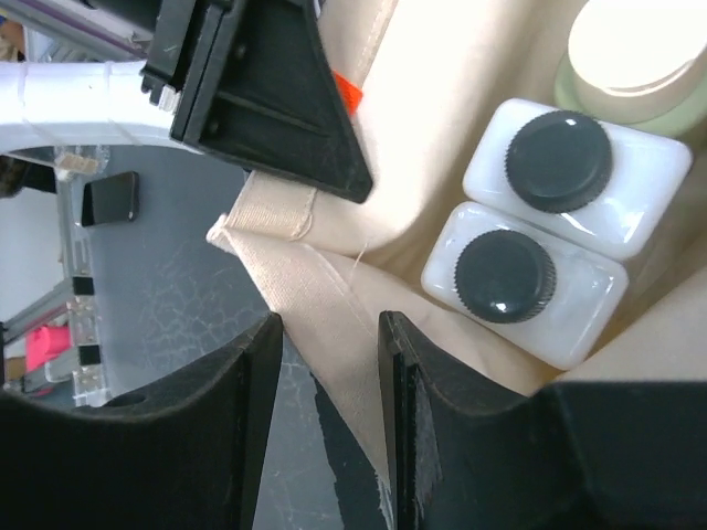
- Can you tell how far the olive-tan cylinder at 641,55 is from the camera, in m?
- It's 0.159 meters away.
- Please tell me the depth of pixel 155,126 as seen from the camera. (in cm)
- It's roughly 31.5 centimeters from the lens.
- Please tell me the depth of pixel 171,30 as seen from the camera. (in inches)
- It's roughly 5.8 inches from the lens.
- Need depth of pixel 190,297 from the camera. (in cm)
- About 53.8 centimeters from the camera.
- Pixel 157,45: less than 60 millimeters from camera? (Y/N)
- N
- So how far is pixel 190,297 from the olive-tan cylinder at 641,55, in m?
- Around 0.502 meters.
